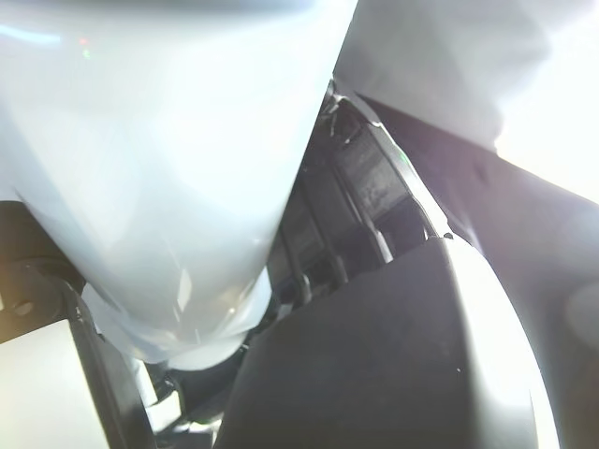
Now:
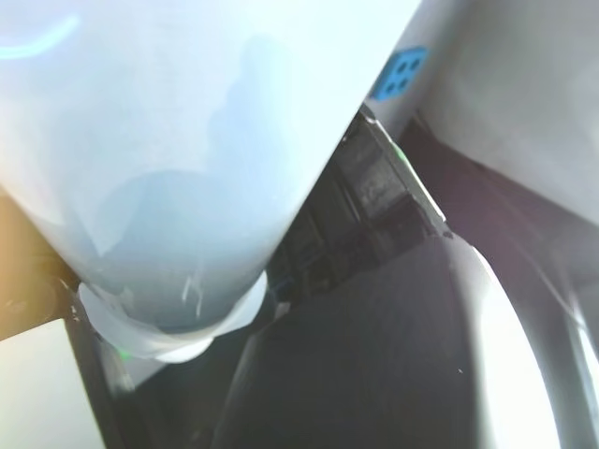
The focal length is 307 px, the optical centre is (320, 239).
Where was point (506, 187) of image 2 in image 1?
[393, 123]
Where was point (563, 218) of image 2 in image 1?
[441, 142]
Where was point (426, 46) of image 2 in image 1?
out of view
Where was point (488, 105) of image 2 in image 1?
[363, 43]
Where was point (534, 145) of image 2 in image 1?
[407, 77]
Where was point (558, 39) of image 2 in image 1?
out of view
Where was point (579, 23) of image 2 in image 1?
out of view
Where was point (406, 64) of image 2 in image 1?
out of view
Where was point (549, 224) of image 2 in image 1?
[431, 151]
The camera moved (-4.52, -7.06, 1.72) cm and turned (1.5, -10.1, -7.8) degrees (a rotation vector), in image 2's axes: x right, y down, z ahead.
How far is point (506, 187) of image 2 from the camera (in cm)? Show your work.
In image 1: (393, 123)
Lens distortion: small
Corrected for the turn = (393, 123) rotated by (-1.5, 10.1, 7.8) degrees = (468, 140)
Parallax in y = 140 − 187 = -47 px
Pixels from centre = 140 − 239 = -99 px
Depth = (focal length × move down − pixels from centre × move ahead) / parallax = (307 × (-7.06) − (-99) × 1.72) / (-47) = (-2167.42 − (-170.28)) / (-47) = -1997.14 / (-47) = 42.5 cm
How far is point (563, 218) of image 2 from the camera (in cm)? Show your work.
In image 1: (441, 142)
Lens distortion: small
Corrected for the turn = (441, 142) rotated by (-1.5, 10.1, 7.8) degrees = (521, 165)
Parallax in y = 165 − 218 = -53 px
Pixels from centre = 165 − 239 = -74 px
Depth = (focal length × move down − pixels from centre × move ahead) / parallax = (307 × (-7.06) − (-74) × 1.72) / (-53) = (-2167.42 − (-127.28)) / (-53) = -2040.14 / (-53) = 38.5 cm
